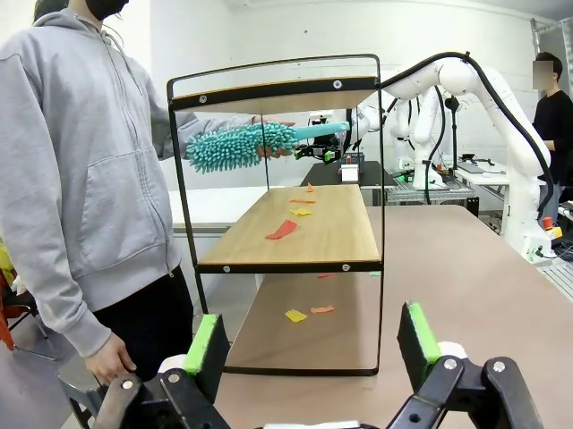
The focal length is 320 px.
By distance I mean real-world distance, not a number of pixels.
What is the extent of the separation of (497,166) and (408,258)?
7.448 feet

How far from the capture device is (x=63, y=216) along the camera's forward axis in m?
0.43

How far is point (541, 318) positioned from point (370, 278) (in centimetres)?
33.4

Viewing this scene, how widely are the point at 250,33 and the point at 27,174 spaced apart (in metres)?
3.51

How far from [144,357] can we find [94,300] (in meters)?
0.19

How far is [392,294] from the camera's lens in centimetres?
54.2

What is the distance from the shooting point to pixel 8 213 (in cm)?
31.2

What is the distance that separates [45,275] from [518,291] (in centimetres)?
77.6

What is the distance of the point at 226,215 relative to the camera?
44.54 inches

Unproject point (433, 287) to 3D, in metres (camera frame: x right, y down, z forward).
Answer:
(0.271, 0.125, 0.549)

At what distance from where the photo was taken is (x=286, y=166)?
3510 millimetres

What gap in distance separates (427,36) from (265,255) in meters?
3.72

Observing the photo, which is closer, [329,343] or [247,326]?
[329,343]

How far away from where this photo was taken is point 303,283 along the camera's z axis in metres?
0.61

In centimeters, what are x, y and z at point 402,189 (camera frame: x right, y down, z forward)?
(75.8, -19.6, 203.8)

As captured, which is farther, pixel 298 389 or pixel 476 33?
pixel 476 33

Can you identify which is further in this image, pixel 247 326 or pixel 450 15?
pixel 450 15

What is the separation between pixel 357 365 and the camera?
0.39 m

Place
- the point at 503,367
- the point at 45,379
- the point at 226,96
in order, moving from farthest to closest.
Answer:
the point at 45,379 → the point at 226,96 → the point at 503,367

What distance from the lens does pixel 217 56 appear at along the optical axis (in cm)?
275.6

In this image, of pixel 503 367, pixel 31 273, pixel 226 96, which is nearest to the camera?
pixel 503 367

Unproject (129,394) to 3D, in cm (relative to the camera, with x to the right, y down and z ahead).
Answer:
(-4.8, 5.3, 8.0)

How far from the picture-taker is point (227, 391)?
35.5 centimetres
